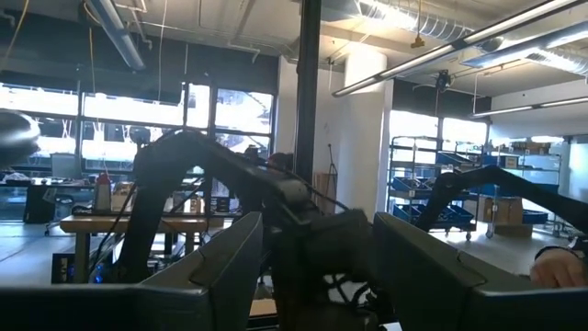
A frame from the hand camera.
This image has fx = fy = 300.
How far away from the viewer does the spot at (x=420, y=157) sit? Answer in metres. No need to be exact. Tell me briefly.
The spot at (x=420, y=157) sits 4.9 metres from the camera.
What's the length of the vector from the spot at (x=500, y=311) to the spot at (x=420, y=157)? Answer in metres. No need to be exact. Use a full sentence.
A straight line from the spot at (x=500, y=311) to the spot at (x=420, y=157) would be 5.3 metres long.
distance from camera to the spot at (x=286, y=121)? Answer in metres. No need to be exact. Use a full sentence.
From where the picture was taken, the spot at (x=286, y=121) is about 4.6 metres away.
Where along the depth axis is the spot at (x=270, y=129), counting from the camera? Answer in metres. No need to be exact. Use a full sentence.
From the viewpoint of this photo, the spot at (x=270, y=129) is 4.7 metres away.
So how far is the spot at (x=485, y=63) from the spot at (x=84, y=99)? Answer in metres. No need to be exact. Use a full sentence.
The direct distance between the spot at (x=485, y=63) and the spot at (x=84, y=99) works out to 5.1 metres.
What distance is the spot at (x=84, y=99) from the camera at? Answer in metres. No need to be exact. Tell me briefly.
The spot at (x=84, y=99) sits 3.9 metres from the camera.
